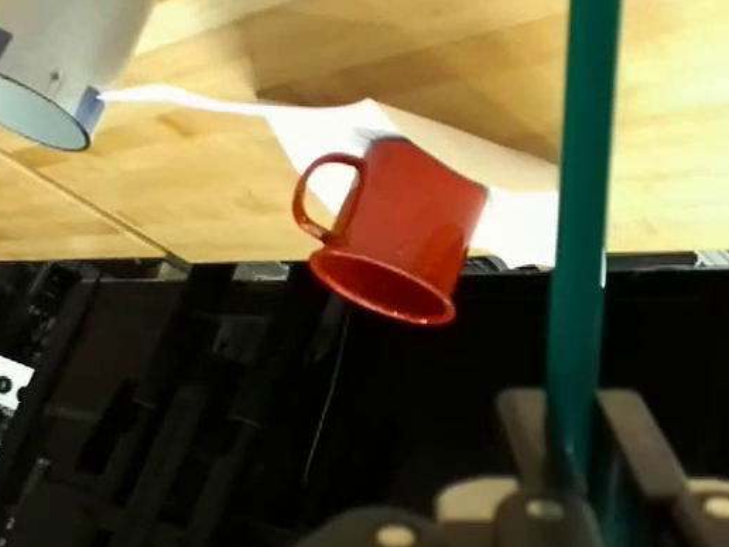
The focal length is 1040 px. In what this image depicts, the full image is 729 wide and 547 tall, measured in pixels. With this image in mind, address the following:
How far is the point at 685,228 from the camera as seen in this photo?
1.909 feet

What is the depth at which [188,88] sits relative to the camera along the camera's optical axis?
66.0 cm

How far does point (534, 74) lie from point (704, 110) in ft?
0.268

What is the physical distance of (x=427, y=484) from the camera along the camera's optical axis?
1180 millimetres

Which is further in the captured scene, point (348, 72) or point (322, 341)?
point (322, 341)

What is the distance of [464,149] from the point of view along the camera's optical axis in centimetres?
56.2

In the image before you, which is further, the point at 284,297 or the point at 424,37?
the point at 284,297

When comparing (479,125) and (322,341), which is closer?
(479,125)

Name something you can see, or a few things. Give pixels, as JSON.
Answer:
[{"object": "slim green pencil", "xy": [589, 123]}]

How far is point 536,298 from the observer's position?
1.215 meters

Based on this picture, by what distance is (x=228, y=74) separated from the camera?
62.3 centimetres

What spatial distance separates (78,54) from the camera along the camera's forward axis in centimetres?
49.9

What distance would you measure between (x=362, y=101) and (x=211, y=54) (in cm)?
9.2

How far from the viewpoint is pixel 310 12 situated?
20.63 inches

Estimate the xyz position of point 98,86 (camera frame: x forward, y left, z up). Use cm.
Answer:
(51.1, 12.8, 8.9)

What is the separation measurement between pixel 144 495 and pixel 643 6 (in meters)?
1.195

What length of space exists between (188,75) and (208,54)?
41 millimetres

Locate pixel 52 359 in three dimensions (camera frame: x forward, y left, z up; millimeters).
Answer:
(2002, 598, -167)
